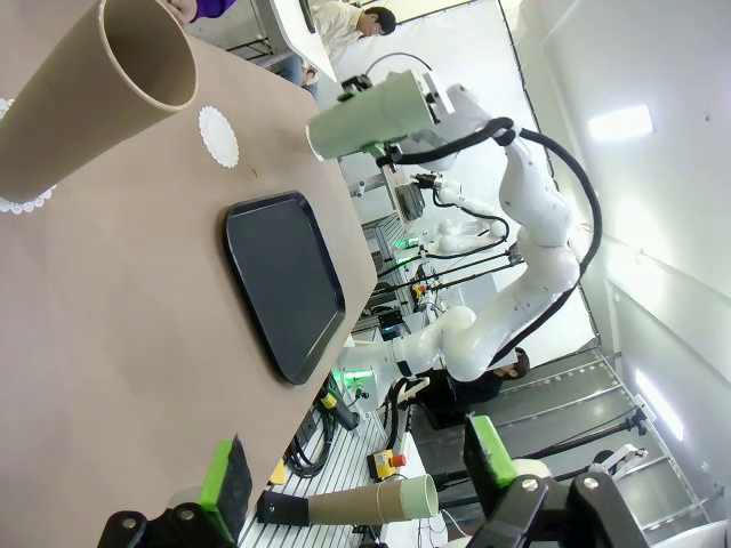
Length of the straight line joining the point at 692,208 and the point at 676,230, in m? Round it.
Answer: Approximately 0.3 m.
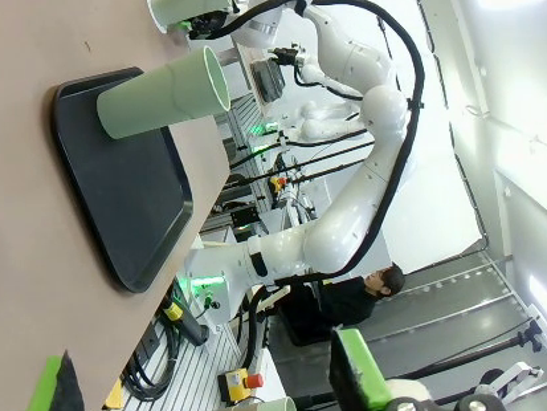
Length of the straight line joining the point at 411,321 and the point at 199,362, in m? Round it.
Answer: Approximately 3.0 m.
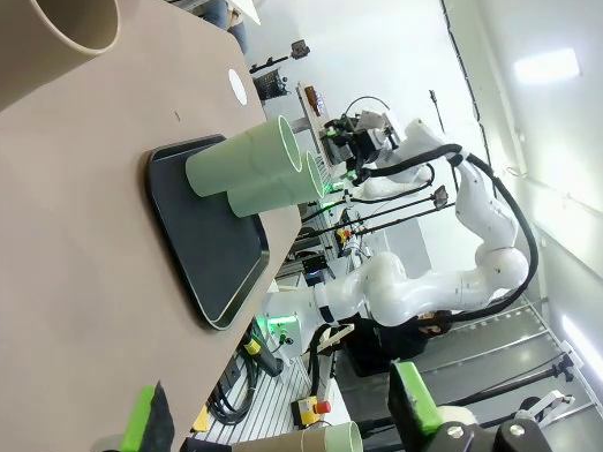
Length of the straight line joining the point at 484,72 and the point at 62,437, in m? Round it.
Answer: Approximately 4.1 m.
